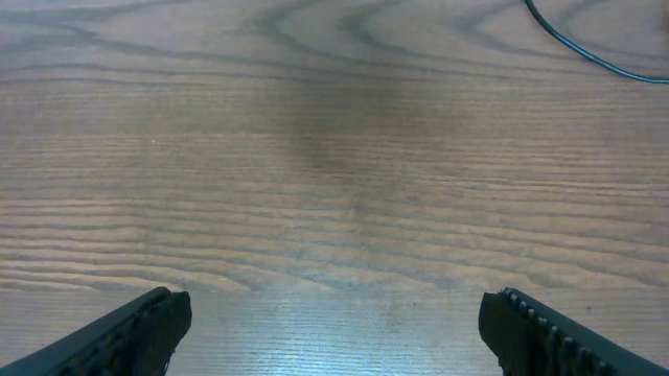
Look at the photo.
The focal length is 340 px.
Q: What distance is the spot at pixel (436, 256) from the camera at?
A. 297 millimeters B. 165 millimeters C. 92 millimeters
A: A
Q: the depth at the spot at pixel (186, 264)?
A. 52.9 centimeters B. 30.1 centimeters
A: B
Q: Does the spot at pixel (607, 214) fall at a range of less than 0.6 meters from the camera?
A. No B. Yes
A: B
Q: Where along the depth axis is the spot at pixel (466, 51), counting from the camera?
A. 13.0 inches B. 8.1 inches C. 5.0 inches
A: A
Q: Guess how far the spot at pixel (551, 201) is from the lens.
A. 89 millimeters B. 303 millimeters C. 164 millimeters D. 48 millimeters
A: B
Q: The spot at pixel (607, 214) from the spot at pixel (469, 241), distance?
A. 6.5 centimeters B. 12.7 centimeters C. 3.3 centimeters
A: B
